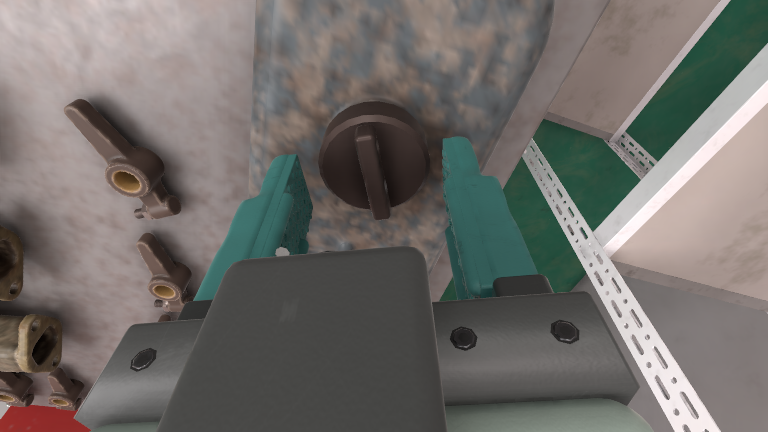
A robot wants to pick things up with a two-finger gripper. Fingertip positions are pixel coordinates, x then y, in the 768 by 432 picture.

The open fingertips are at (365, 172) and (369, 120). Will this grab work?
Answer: No

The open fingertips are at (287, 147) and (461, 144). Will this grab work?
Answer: Yes

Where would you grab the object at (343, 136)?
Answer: [[296, 144], [451, 151]]

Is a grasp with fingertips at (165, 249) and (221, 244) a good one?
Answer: No

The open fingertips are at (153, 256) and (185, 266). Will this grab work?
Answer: No

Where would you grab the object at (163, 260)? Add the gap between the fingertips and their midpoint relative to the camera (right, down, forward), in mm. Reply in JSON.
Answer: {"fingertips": [[140, 267], [197, 266]], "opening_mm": 50, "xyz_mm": [-189, 45, 329]}

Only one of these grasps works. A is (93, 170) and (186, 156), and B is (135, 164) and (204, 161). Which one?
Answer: A

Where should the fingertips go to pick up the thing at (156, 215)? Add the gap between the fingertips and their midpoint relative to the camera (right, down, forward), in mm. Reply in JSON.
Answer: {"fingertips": [[102, 162], [168, 153]], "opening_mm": 50, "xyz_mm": [-172, -40, 258]}

